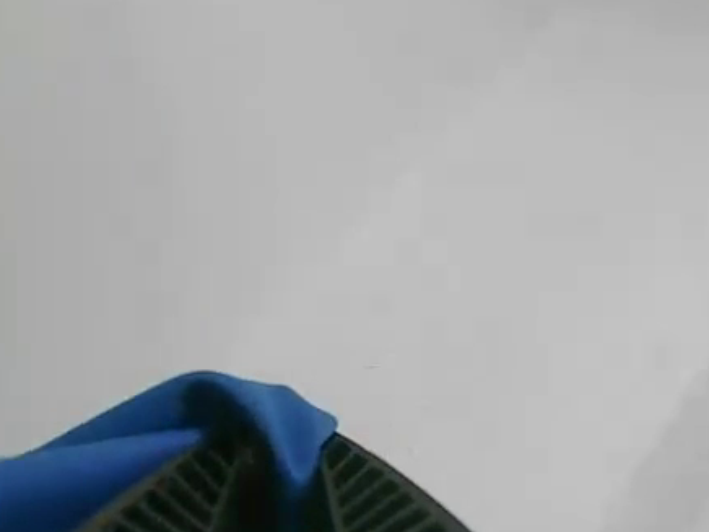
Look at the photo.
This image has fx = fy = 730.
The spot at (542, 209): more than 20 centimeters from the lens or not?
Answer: Yep
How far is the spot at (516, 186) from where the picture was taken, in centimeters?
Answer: 46.7
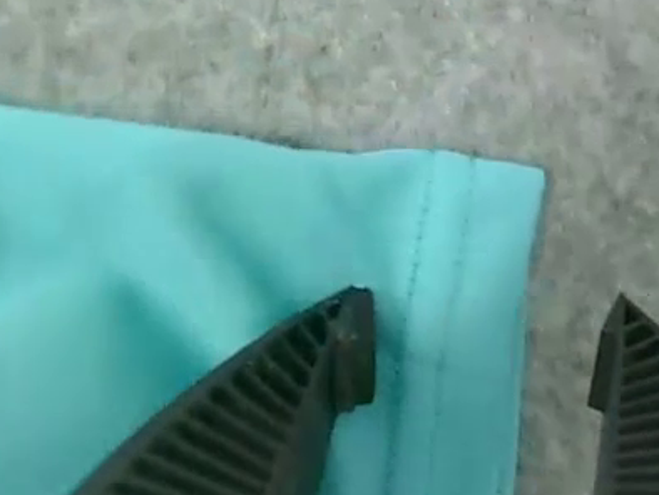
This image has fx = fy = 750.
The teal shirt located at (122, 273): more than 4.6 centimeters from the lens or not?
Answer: Yep
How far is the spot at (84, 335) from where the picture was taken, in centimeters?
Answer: 11.4
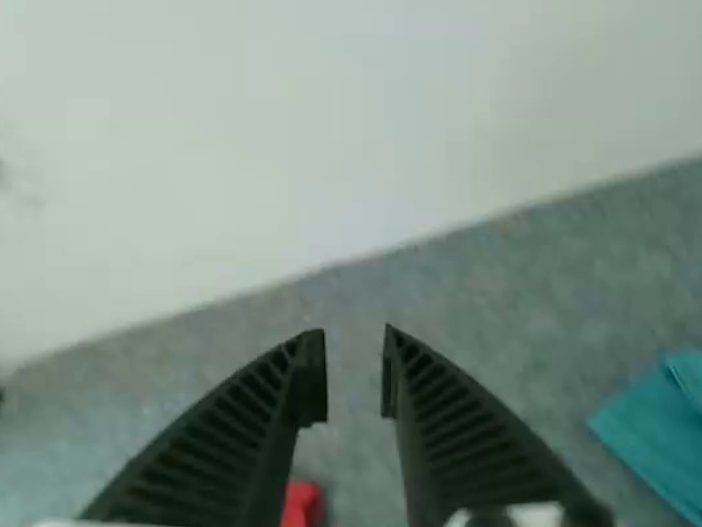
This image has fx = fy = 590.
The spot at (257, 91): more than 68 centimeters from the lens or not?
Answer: Nope
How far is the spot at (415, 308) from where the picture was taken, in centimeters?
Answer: 53.1
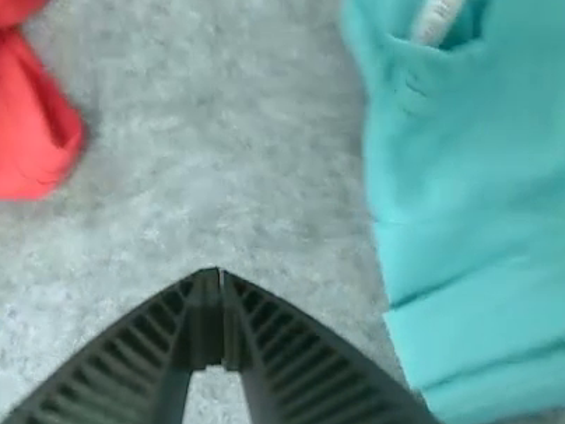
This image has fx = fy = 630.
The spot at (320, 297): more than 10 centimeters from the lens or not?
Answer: Yep
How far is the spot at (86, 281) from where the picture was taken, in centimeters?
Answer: 25.4
